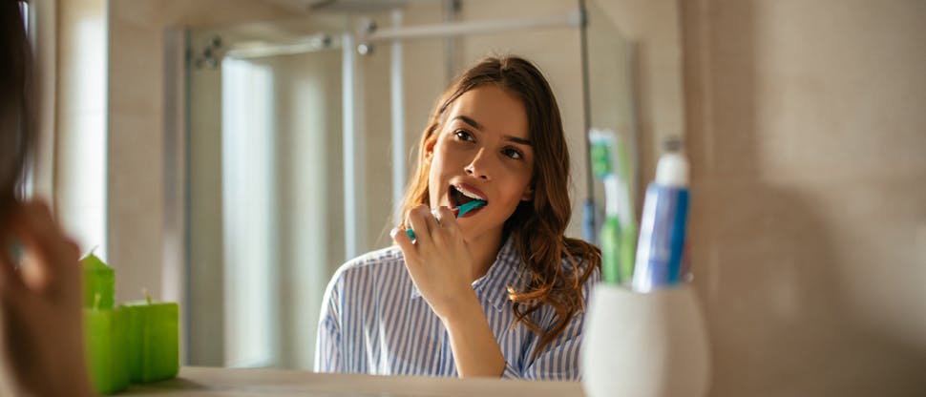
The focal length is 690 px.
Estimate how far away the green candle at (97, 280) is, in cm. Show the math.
Edge pixels: (92, 251), (97, 308)
Actual size ≈ 4.7 cm
Apparent size = √((97 - 92)² + (308 - 251)²) = 57 px
Depth = focal length × actual size / apparent size = 690 × 4.7 / 57 = 56.9 cm
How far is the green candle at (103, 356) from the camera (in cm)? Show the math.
Edge pixels: (104, 309), (110, 394)
Actual size ≈ 6.7 cm
Apparent size = √((110 - 104)² + (394 - 309)²) = 85 px
Depth = focal length × actual size / apparent size = 690 × 6.7 / 85 = 54.4 cm
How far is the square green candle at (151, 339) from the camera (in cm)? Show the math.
Edge pixels: (147, 296), (156, 382)
Actual size ≈ 7.3 cm
Apparent size = √((156 - 147)² + (382 - 296)²) = 86 px
Depth = focal length × actual size / apparent size = 690 × 7.3 / 86 = 58.6 cm
